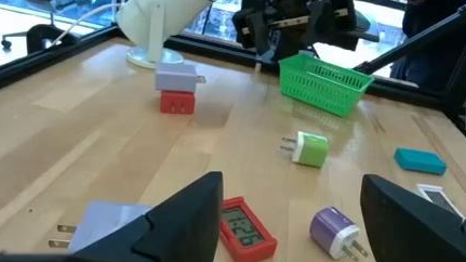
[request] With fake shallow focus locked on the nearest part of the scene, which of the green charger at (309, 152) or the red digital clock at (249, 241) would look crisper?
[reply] the red digital clock
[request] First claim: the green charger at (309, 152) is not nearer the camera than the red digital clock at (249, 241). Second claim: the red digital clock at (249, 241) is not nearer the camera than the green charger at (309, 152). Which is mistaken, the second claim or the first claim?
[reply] the second claim
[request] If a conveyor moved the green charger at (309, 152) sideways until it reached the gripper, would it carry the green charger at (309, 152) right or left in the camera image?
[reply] left
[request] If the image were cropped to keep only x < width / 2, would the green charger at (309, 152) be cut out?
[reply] yes
